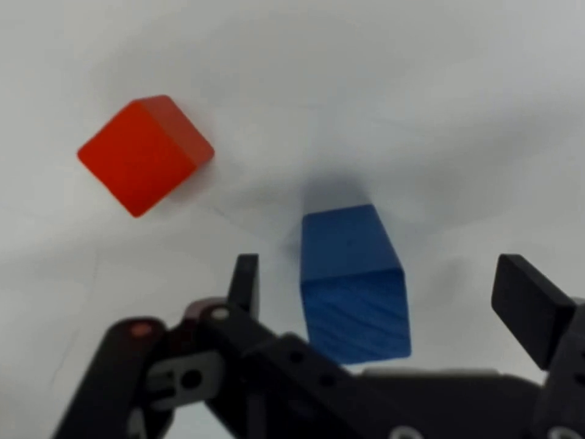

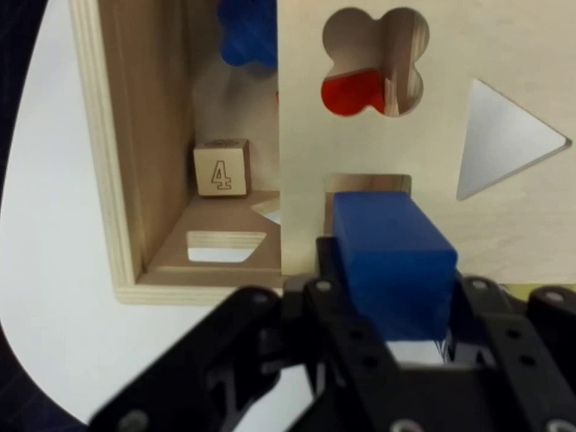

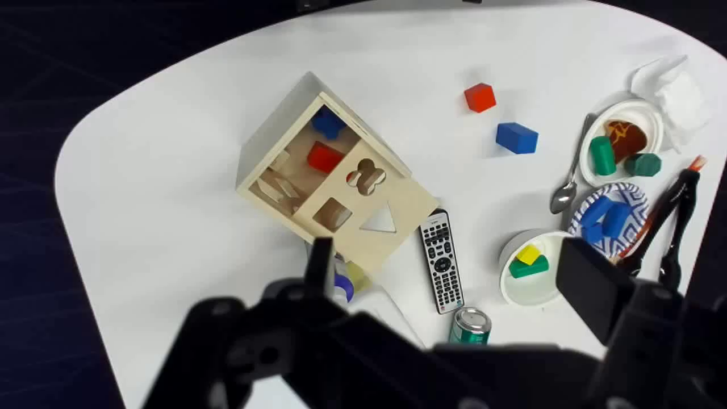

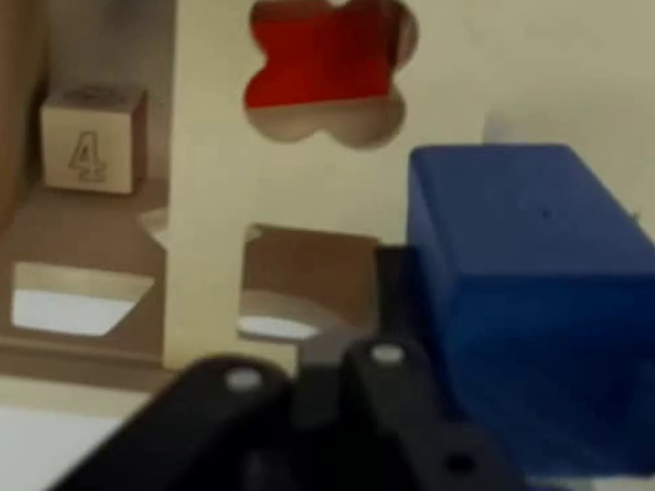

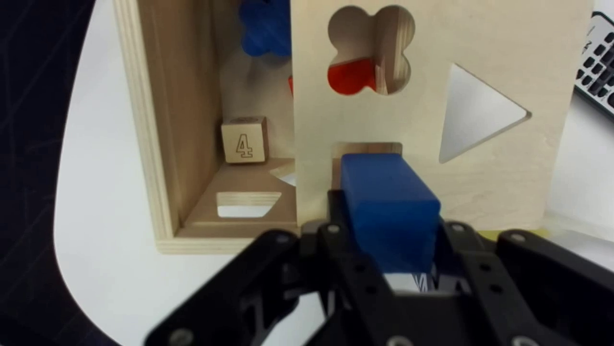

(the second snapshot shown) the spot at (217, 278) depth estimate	19.3 cm
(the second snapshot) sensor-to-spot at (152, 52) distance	20.7 cm
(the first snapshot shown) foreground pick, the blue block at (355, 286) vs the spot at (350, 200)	The blue block at (355, 286)
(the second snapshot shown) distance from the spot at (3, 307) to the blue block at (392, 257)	34.9 cm
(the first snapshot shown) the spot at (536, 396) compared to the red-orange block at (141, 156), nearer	The spot at (536, 396)
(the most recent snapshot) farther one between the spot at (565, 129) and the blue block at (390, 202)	The spot at (565, 129)
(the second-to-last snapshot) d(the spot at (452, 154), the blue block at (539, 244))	3.7 cm
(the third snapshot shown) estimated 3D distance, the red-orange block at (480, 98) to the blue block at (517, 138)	7.6 cm
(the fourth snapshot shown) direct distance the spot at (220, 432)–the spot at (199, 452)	0.4 cm
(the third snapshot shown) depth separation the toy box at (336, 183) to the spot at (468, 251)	24.9 cm
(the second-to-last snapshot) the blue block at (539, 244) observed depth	13.8 cm
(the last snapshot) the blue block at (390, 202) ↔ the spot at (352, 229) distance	1.7 cm
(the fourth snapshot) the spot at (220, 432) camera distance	11.0 cm
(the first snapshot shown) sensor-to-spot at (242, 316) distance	11.5 cm
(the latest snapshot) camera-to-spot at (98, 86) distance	28.4 cm
